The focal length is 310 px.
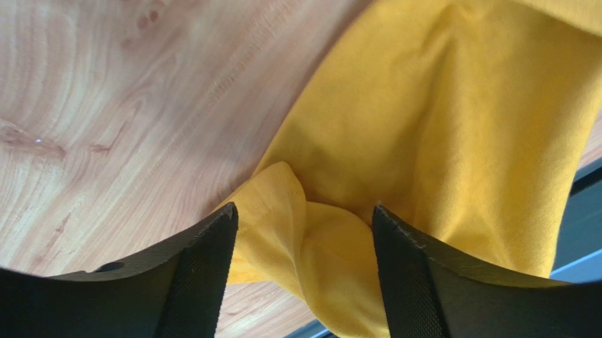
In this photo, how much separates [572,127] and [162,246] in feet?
0.63

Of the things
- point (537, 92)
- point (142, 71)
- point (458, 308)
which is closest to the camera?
point (458, 308)

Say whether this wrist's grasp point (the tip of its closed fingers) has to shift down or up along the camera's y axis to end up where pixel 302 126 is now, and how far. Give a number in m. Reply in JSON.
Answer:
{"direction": "up", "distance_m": 0.043}

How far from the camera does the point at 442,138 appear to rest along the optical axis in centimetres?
15.8

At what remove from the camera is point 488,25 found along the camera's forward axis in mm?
137

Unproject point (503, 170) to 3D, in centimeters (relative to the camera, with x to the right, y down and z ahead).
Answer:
(11.2, -0.1, 17.2)

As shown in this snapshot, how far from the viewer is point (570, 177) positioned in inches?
6.44

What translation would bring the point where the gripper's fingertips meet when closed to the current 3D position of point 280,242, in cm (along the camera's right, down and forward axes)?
(-1.3, 2.1, 2.4)

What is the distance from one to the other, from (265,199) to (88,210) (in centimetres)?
10.9

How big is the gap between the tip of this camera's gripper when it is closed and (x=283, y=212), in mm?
20

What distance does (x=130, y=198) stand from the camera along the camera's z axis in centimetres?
18.0

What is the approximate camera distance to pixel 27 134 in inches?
5.69

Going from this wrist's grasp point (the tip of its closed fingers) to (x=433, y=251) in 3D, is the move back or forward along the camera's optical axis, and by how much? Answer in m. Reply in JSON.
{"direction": "back", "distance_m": 0.060}

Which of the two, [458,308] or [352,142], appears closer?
[458,308]

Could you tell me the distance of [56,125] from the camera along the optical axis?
14.4 centimetres

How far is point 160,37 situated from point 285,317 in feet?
0.93

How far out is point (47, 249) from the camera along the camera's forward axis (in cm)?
19.9

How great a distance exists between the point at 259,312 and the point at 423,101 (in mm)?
252

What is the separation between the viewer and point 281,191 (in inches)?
6.54

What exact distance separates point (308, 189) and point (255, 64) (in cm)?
8.0

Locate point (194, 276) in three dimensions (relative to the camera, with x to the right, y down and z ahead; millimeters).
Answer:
(-33, 31, 92)

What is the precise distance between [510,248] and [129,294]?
200mm

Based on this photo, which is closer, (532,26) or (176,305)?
(176,305)

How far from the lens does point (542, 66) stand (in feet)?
0.48

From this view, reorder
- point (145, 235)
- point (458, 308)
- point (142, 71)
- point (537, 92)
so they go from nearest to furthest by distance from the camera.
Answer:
point (458, 308) < point (142, 71) < point (537, 92) < point (145, 235)

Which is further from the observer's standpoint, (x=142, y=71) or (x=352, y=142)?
(x=352, y=142)

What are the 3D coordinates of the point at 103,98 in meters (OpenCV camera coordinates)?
(-0.092, -0.034, 0.138)
